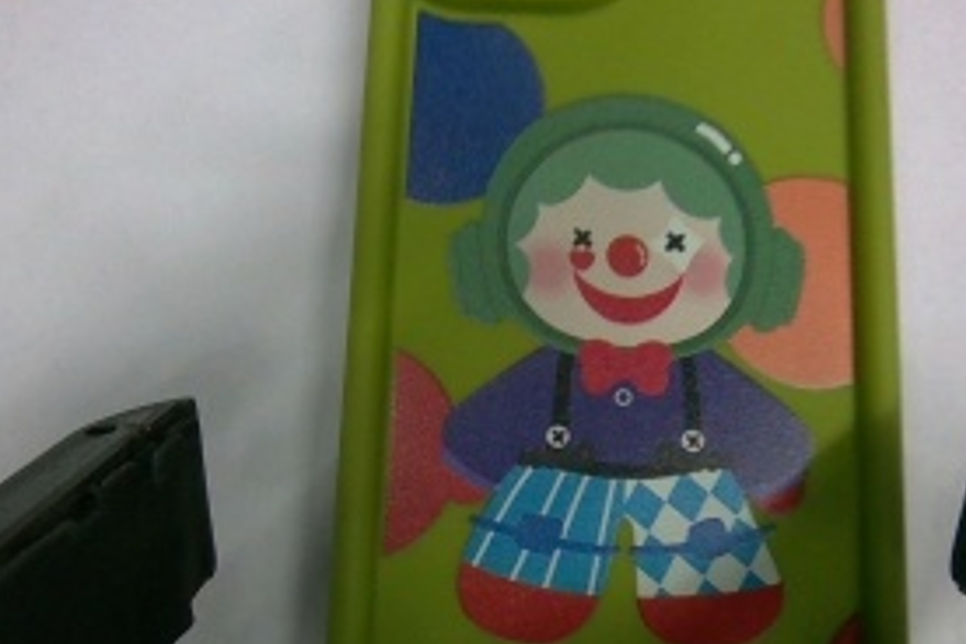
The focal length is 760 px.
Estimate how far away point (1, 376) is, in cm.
11.8
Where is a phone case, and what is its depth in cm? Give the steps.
Location: (621, 603)
Edges: (348, 399), (897, 399)
Size in pixels = 897 - 348 = 549 px
True size: about 7.5 cm
Distance from the camera = focal length * true size / size in pixels = 760 * 7.5 / 549 = 10.4 cm
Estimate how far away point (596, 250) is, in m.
0.107
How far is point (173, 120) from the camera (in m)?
0.123
